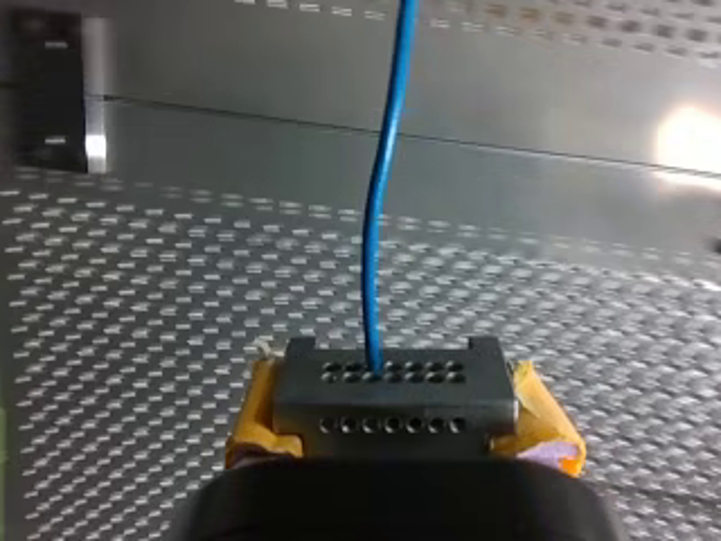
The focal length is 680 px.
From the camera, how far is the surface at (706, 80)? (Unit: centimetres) 41.0 cm
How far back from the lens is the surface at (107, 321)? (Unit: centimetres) 49.4 cm
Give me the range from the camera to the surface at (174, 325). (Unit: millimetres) 490 mm
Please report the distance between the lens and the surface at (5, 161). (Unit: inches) 18.5 in
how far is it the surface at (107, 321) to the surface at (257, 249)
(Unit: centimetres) 12.6 cm
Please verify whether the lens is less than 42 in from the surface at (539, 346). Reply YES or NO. YES
